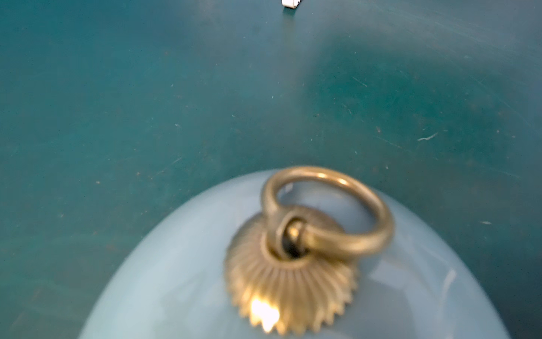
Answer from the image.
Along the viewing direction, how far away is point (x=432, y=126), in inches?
6.5 inches
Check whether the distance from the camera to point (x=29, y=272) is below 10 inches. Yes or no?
Yes
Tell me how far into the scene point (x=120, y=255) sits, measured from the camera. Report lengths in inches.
5.6 inches
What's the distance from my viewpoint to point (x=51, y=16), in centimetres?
25.5 centimetres
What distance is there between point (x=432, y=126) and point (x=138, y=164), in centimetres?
19.8 centimetres
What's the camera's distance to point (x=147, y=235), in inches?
5.7 inches
